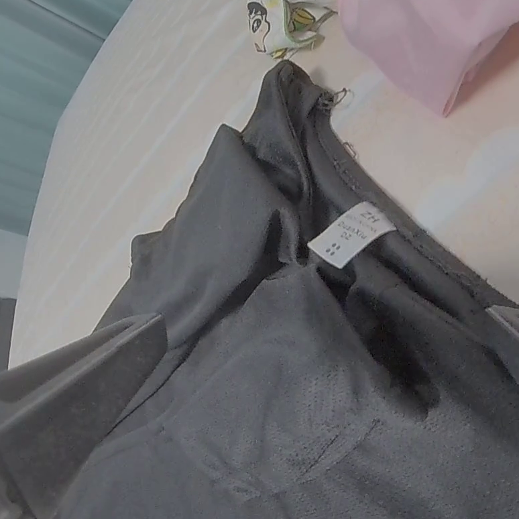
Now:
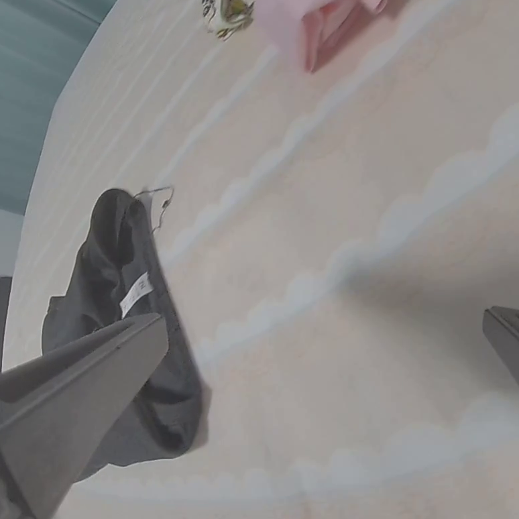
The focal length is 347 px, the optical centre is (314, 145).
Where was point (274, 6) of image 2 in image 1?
[404, 22]
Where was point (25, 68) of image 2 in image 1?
[26, 84]
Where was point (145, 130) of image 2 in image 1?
[174, 170]
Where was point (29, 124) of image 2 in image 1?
[30, 142]
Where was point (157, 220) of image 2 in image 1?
hidden
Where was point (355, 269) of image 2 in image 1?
out of view
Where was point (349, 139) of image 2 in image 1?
out of view
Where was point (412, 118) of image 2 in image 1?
out of view
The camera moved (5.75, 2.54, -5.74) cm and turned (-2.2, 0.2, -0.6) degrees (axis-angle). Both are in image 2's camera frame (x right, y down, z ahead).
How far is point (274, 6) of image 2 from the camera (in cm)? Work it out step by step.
In image 1: (404, 22)
Lens distortion: too large to triangulate
Depth: about 18.4 cm
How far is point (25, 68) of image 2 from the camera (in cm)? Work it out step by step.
In image 1: (26, 84)
Lens distortion: too large to triangulate
Depth: about 139.9 cm
